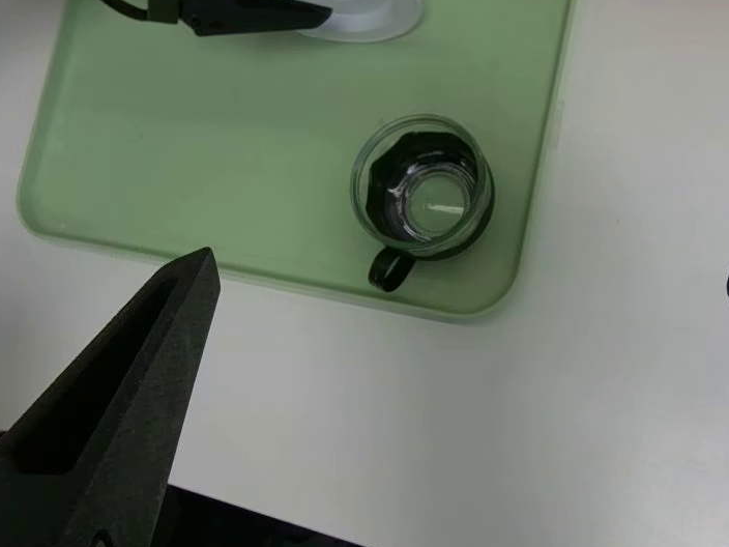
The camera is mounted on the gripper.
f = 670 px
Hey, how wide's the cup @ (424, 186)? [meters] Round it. 0.08 meters
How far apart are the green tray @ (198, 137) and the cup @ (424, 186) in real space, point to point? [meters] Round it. 0.17 meters
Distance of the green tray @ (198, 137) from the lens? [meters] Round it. 0.47 meters
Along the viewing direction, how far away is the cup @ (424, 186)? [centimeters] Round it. 41 centimeters
